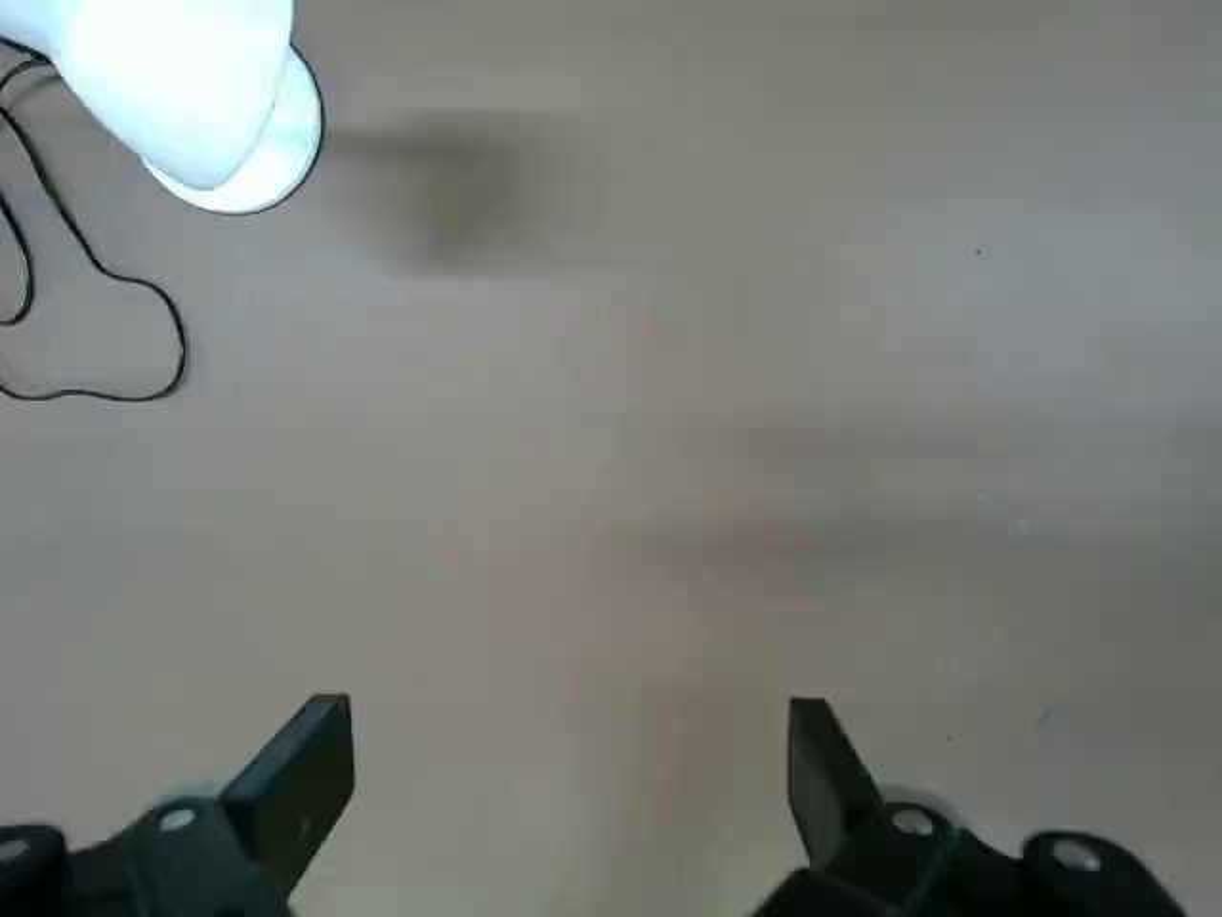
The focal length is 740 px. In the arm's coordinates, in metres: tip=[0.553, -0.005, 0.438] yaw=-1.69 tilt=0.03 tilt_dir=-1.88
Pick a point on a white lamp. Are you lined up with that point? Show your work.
White lamp: at (201, 85)
Going straight down, the gripper lands at: (598, 459)
Error right in the picture ≈ -0.148 m
Error up in the picture ≈ 0.181 m
Picture right, in the arm's axes = (cos(yaw), sin(yaw)) = (cos(-1.69), sin(-1.69)) = (-0.119, -0.993)
Picture up, in the arm's axes = (-sin(yaw), cos(yaw)) = (0.993, -0.119)
Move = error right · picture right + error up · picture up = -0.148 · (-0.119, -0.993) + 0.181 · (0.993, -0.119) = (0.197, 0.125) m
New position = tip + move = (0.553, -0.005) + (0.197, 0.125) = (0.750, 0.120) m
Length of the move = √(0.197² + 0.125²) = 0.233 m
Lined up (within 0.02 m)? 0.233 ≥ 0.02, so no
